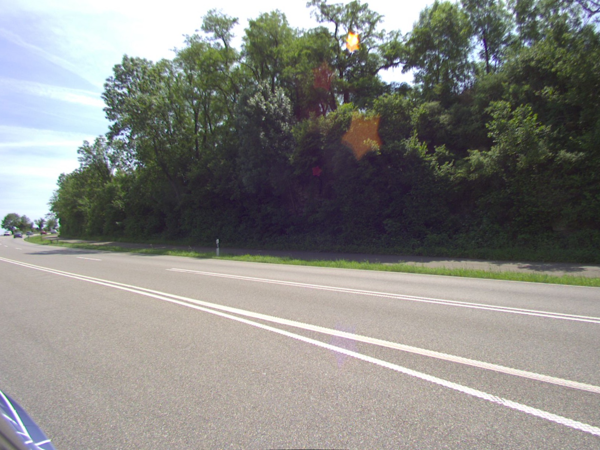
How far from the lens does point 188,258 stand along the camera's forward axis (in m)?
21.7

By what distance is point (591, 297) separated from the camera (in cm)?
749

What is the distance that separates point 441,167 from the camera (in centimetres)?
2087

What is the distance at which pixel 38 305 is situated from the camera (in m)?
7.91

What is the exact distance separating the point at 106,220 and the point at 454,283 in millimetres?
62914

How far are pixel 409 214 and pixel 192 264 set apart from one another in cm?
1227

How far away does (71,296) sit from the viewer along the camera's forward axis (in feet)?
29.9

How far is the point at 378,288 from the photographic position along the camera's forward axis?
30.7 ft

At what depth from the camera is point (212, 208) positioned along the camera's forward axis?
35.3 m

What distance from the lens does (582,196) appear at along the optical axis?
1608cm

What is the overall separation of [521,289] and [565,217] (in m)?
9.75

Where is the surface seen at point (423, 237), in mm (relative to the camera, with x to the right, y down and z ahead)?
(6923, 655, 20693)

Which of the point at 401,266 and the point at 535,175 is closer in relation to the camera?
the point at 401,266

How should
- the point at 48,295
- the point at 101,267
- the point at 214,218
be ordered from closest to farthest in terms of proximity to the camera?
1. the point at 48,295
2. the point at 101,267
3. the point at 214,218

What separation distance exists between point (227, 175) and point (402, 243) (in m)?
16.5

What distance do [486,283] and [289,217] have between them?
22111 mm

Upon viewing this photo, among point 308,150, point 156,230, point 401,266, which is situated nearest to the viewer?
point 401,266

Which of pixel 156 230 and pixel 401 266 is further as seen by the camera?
pixel 156 230

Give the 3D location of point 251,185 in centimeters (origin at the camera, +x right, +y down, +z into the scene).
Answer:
(-353, -278, 2744)

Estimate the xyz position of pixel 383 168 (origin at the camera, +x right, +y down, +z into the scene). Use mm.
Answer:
(4914, -3211, 21878)

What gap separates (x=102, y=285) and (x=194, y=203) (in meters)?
29.3

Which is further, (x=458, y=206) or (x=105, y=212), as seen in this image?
(x=105, y=212)

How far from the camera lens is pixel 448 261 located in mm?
17335
